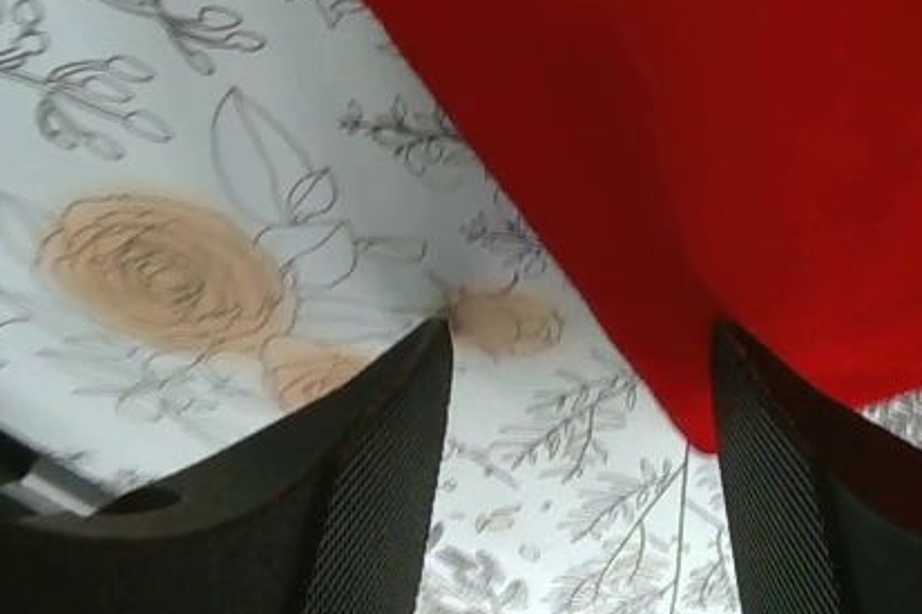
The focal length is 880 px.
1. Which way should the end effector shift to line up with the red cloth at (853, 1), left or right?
Right.
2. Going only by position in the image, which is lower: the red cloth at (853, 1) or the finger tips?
The finger tips.
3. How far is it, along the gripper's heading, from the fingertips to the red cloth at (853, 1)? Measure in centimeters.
0.8 cm.
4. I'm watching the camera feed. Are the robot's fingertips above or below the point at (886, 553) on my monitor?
Above.
